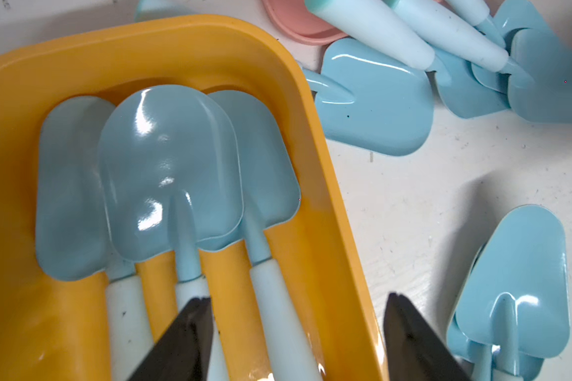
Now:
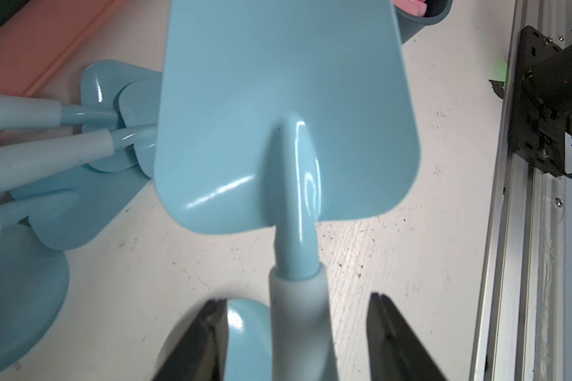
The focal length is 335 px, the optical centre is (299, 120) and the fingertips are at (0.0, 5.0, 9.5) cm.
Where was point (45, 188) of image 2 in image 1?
[442, 60]
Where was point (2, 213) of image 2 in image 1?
[433, 57]
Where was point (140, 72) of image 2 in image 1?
[542, 26]
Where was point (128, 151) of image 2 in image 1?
[501, 78]
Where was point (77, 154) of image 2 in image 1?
[485, 53]
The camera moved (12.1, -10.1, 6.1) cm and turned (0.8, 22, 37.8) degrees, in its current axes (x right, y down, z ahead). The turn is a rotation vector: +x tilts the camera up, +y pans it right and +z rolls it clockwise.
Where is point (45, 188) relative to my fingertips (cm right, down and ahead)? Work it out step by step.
Match in image 1: (442, 60)
Lens distortion: small
With the camera's turn undone = (442, 60) rotated by (-0.8, -22, -37.8) degrees = (254, 37)
Disparity in x = 254 - 45 = 209 px
Pixels from centre = 254 - 299 = -45 px
Depth = (focal length * move right - pixels from centre * move ahead) / disparity = (335 * 12.1 - (-45) * 6.1) / 209 = (4053.5 - (-274.5)) / 209 = 4328 / 209 = 20.7 cm
Right of the camera ~ -15.7 cm
Down from the camera ~ 4.0 cm
Offset = (right, down, depth) - fingertips = (-15.7, 4.0, 20.7) - (0.0, 5.0, 9.5) = (-15.7, -1.0, 11.2) cm
Is that point where the fingertips would close? no
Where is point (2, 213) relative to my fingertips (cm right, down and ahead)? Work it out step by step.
Match in image 1: (433, 57)
Lens distortion: small
With the camera's turn undone = (433, 57) rotated by (-0.8, -22, -37.8) degrees = (246, 39)
Disparity in x = 246 - 2 = 244 px
Pixels from centre = 246 - 299 = -53 px
Depth = (focal length * move right - pixels from centre * move ahead) / disparity = (335 * 12.1 - (-53) * 6.1) / 244 = (4053.5 - (-323.3)) / 244 = 4376.8 / 244 = 17.9 cm
Right of the camera ~ -15.9 cm
Down from the camera ~ 4.6 cm
Offset = (right, down, depth) - fingertips = (-15.9, 4.6, 17.9) - (0.0, 5.0, 9.5) = (-15.9, -0.4, 8.4) cm
Is that point where the fingertips would close? no
